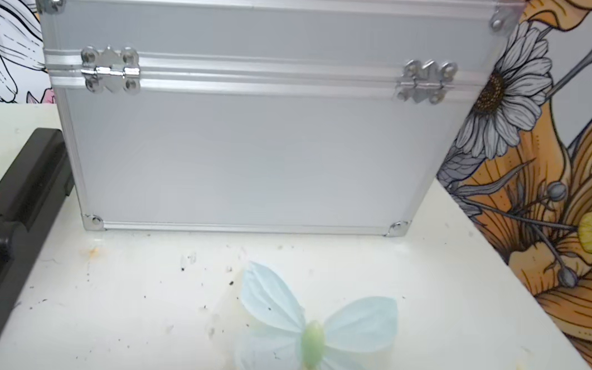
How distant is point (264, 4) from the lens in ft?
0.64

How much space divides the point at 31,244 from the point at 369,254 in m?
0.24

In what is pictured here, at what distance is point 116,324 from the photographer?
0.21 metres

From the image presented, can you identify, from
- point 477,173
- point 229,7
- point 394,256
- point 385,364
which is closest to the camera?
point 229,7

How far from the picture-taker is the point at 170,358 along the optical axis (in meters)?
0.20

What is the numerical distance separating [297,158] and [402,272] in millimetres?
113

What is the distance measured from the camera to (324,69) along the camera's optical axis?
0.728 ft

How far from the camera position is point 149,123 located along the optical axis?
21.6 cm

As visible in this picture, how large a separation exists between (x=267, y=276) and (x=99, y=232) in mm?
129

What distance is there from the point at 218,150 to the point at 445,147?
147mm

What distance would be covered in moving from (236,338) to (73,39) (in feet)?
0.60

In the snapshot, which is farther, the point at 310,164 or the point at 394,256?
the point at 394,256

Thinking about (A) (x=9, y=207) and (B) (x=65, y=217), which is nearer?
(A) (x=9, y=207)

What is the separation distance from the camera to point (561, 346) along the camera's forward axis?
27.9 centimetres

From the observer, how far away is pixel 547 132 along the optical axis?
1.226 feet

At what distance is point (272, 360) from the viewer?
21.9cm

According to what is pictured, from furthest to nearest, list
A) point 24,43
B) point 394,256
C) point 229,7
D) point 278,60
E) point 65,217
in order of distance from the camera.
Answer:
point 24,43
point 394,256
point 65,217
point 278,60
point 229,7

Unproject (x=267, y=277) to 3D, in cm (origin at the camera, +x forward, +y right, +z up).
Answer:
(26.4, -2.2, -6.1)

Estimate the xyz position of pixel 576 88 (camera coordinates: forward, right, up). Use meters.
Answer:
(0.353, 0.205, 0.068)

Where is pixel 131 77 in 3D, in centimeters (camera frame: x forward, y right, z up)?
(19.6, -9.2, 5.6)

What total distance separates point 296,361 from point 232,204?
10.5 centimetres

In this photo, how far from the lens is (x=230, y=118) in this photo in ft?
0.74

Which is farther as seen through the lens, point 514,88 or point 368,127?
point 514,88
